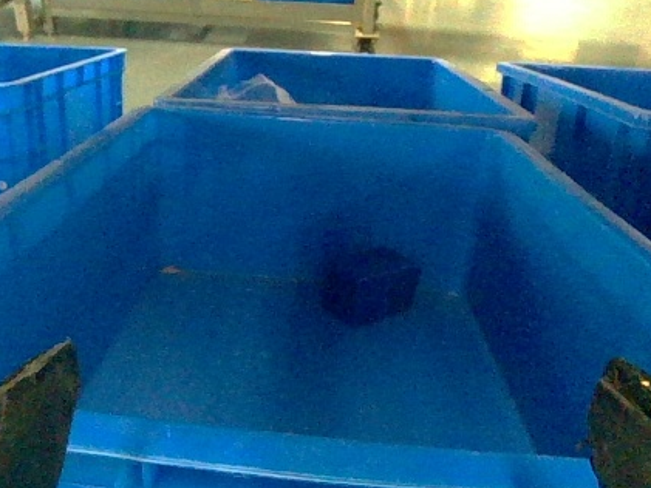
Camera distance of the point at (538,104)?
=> Looks like 0.839 meters.
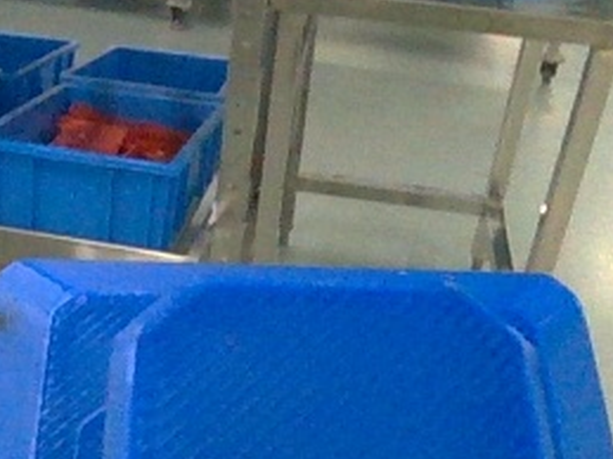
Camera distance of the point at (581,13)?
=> Looks like 1.526 meters.
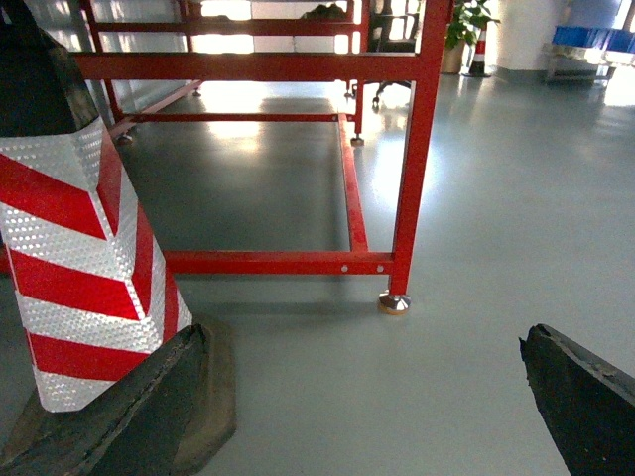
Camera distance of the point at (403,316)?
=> Looks like 0.946 meters.
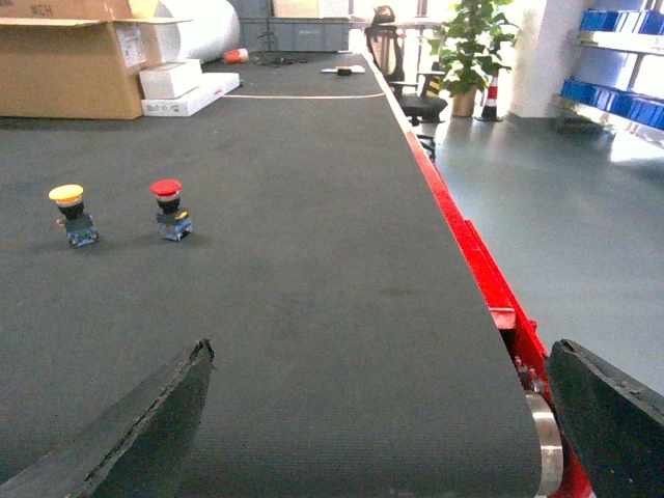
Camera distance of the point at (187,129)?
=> Looks like 1.121 meters.
